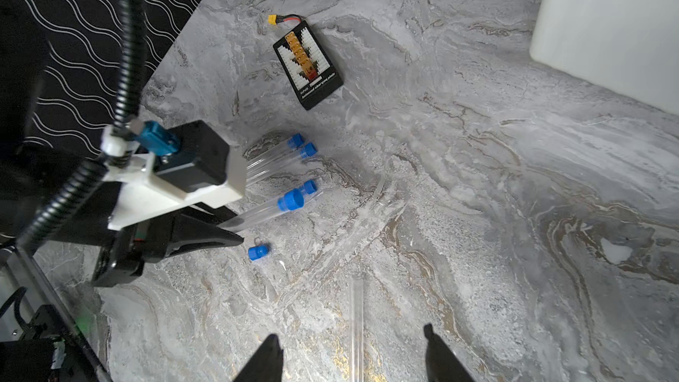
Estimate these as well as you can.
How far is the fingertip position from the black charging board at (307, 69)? ~37.6 cm.
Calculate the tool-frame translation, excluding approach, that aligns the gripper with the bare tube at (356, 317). Left by 0.2 cm / down by 13.2 cm.
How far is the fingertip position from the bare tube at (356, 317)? ~18.5 cm.
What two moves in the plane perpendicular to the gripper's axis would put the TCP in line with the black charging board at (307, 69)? Left by 7.5 cm / up by 8.5 cm.
